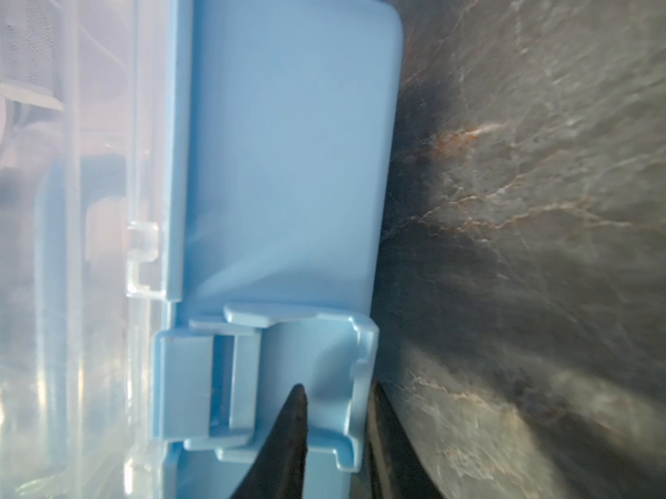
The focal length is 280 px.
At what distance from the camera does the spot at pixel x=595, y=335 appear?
73 millimetres.
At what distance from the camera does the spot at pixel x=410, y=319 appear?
133 millimetres.
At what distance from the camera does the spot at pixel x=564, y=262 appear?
79 millimetres.
